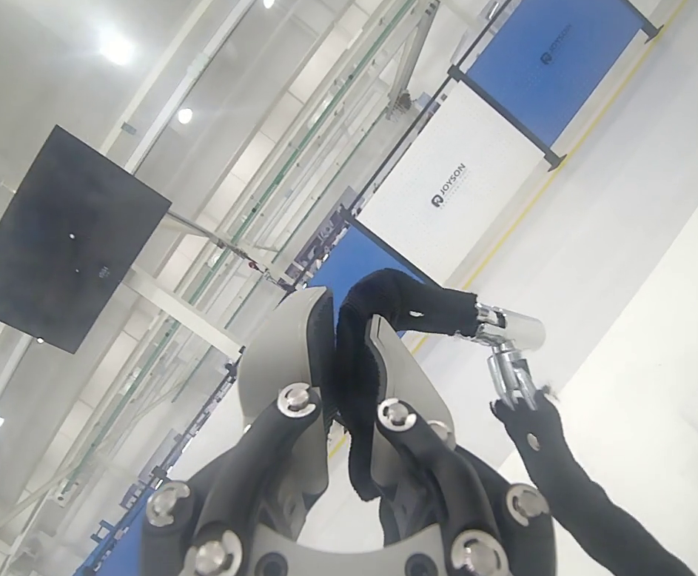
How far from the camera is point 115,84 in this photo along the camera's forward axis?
160.43 inches

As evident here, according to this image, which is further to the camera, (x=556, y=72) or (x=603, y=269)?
(x=556, y=72)

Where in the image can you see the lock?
[586, 491]

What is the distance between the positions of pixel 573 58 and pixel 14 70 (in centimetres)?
544.7

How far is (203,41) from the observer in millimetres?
3697

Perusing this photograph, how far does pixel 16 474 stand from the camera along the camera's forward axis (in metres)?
4.519

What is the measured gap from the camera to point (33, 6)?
10.990 ft

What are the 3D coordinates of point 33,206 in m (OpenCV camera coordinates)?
(-2.045, -0.532, 2.254)

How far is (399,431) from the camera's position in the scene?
83mm

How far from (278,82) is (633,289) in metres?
5.387

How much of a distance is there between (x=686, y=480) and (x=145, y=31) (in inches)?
214.96

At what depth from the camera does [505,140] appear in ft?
9.998

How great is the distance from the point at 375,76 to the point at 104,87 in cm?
378.9

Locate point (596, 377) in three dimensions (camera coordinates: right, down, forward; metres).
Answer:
(0.311, 0.111, 0.425)

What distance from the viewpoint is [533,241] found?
8.158 feet

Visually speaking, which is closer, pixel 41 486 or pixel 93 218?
pixel 93 218

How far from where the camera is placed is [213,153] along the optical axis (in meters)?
5.412
